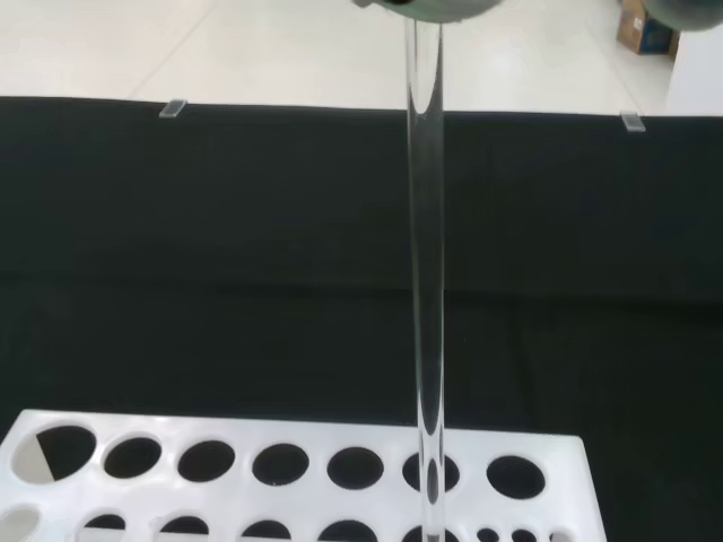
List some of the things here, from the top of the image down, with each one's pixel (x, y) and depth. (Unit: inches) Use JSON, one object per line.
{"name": "brown cardboard box", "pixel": [639, 32], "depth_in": 119.3}
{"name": "clear plastic clip", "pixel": [172, 110], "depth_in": 30.6}
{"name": "clear plastic clip", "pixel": [632, 121], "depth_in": 29.4}
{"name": "white plastic test tube rack", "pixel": [157, 505], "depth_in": 9.8}

